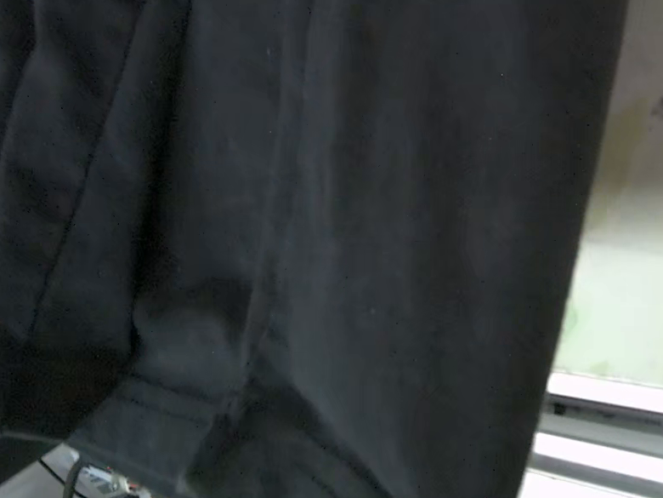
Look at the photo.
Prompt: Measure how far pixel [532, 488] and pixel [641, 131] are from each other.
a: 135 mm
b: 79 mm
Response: a

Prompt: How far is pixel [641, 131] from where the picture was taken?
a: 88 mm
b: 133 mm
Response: b

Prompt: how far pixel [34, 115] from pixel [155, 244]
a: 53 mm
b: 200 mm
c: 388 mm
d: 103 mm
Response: a

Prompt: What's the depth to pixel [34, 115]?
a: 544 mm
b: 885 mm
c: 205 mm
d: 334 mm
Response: c

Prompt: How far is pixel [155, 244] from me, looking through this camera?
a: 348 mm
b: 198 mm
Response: b

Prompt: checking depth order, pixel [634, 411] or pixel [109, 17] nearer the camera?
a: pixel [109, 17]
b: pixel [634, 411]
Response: b

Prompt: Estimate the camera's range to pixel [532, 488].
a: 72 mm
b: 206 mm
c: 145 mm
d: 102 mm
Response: b

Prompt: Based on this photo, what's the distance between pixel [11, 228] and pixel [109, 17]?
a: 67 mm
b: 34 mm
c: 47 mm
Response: a

